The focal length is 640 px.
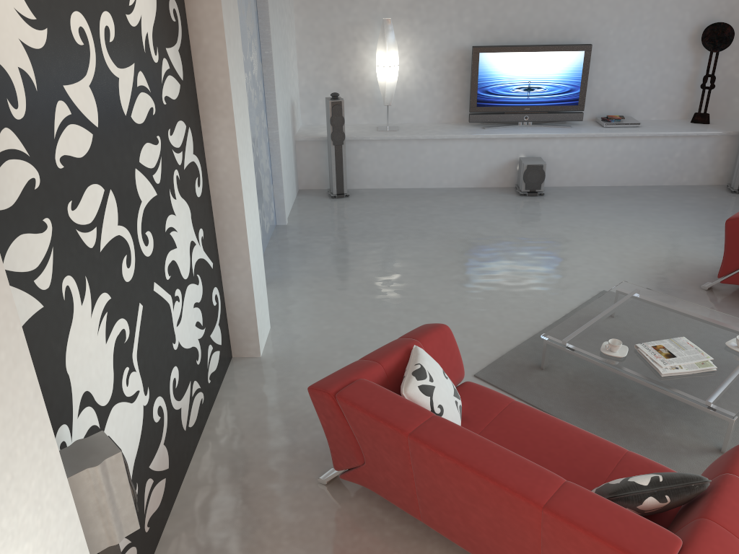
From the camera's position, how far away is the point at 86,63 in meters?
2.33

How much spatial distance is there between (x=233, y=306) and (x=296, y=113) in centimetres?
394

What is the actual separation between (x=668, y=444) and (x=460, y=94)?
5.34m

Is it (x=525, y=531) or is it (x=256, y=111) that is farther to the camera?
(x=256, y=111)

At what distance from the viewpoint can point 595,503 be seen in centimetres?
222

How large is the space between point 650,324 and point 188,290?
2.90 m

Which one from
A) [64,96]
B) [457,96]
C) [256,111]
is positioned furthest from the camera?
[457,96]

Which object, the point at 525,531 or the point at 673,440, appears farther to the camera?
the point at 673,440

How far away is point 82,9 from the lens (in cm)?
230

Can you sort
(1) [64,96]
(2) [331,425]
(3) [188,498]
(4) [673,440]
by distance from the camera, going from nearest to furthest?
(1) [64,96]
(2) [331,425]
(3) [188,498]
(4) [673,440]

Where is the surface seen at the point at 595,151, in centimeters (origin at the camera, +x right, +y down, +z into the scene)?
(264, -147, 747)

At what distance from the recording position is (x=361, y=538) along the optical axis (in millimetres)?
3023

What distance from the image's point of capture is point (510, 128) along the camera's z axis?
7612 millimetres

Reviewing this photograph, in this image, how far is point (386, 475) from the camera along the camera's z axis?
2.87 metres

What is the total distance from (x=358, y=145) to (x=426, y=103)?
1082 mm

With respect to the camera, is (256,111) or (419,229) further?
(419,229)

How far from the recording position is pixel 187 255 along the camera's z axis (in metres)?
3.48

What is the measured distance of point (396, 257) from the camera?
19.4 ft

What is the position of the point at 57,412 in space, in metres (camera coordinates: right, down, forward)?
(-1.03, 0.45, 2.11)

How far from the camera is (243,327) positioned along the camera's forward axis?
171 inches

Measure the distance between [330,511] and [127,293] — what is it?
145 centimetres

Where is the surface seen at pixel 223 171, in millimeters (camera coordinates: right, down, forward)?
(-884, -639, 3869)

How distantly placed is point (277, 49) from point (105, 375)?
468 centimetres
